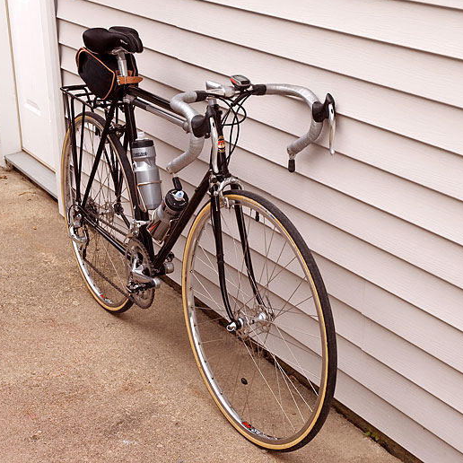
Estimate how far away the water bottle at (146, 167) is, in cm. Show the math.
Edge pixels: (140, 134), (153, 210)
Actual size ~ 27.6 cm
Apparent size = sqrt((153 - 140)**2 + (210 - 134)**2) = 77 px
Focal length ~ 750 px
Distance from the camera = focal length * actual size / apparent size = 750 * 27.6 / 77 = 268.8 cm
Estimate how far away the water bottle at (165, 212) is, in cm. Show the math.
Edge pixels: (183, 190), (152, 237)
Actual size ~ 19.2 cm
Apparent size = sqrt((183 - 152)**2 + (237 - 190)**2) = 56 px
Distance from the camera = focal length * actual size / apparent size = 750 * 19.2 / 56 = 257.1 cm
